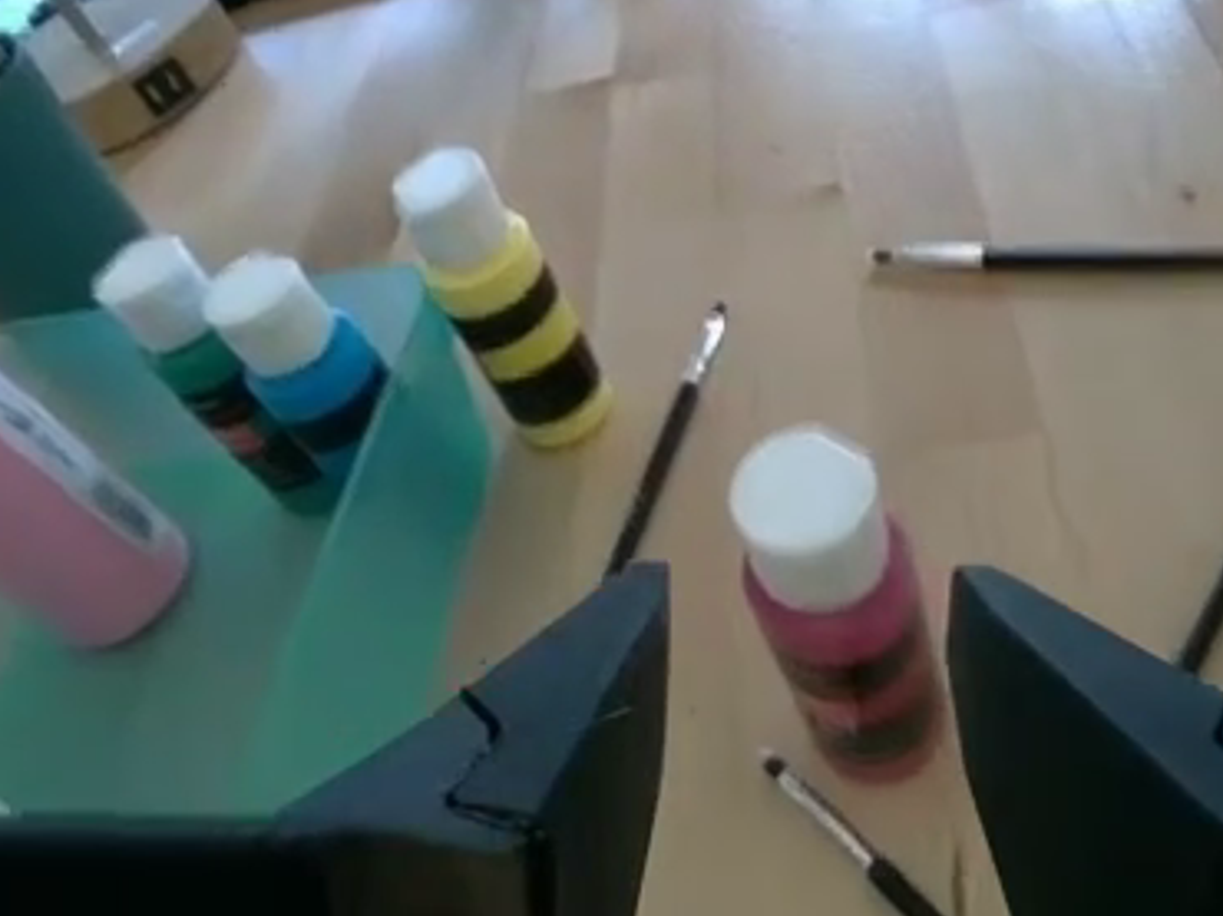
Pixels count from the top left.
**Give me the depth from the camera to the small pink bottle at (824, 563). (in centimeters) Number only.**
18.6

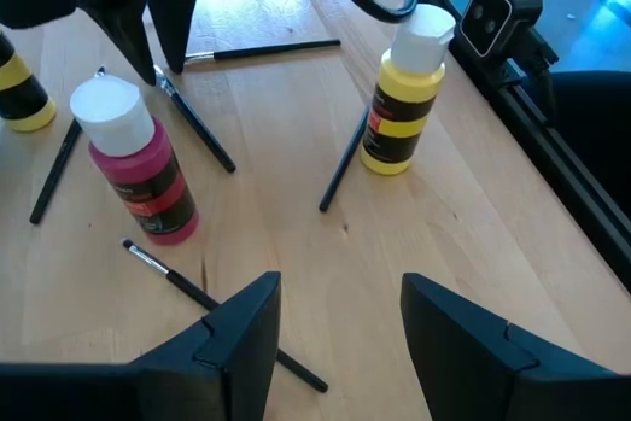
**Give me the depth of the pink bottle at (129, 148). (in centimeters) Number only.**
16.4

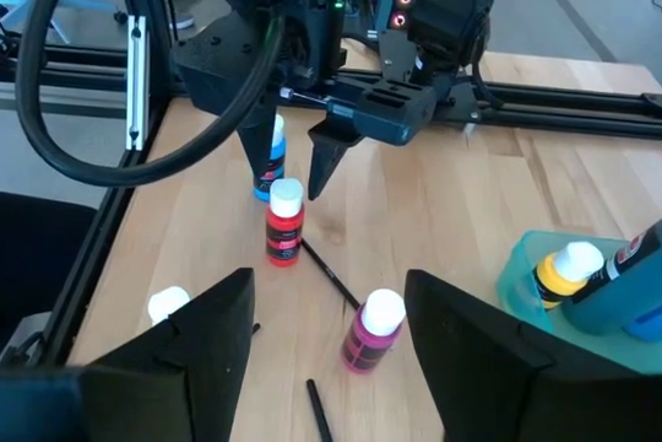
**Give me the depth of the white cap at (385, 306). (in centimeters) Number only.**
26.8

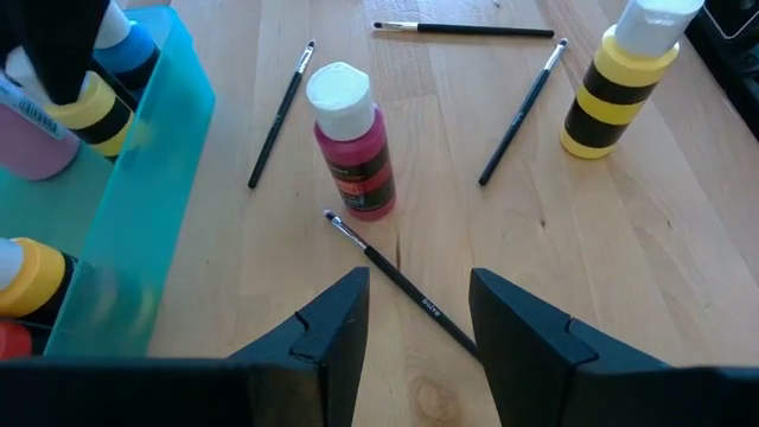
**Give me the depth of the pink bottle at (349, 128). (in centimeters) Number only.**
16.6

